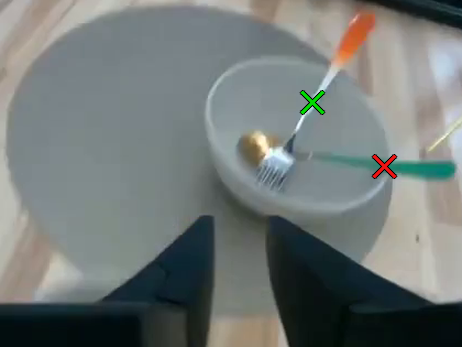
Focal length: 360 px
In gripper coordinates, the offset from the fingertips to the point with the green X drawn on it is 8cm right, 0cm up and 23cm forward.
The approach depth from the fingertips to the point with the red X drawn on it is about 16cm.
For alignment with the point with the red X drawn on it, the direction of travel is right.
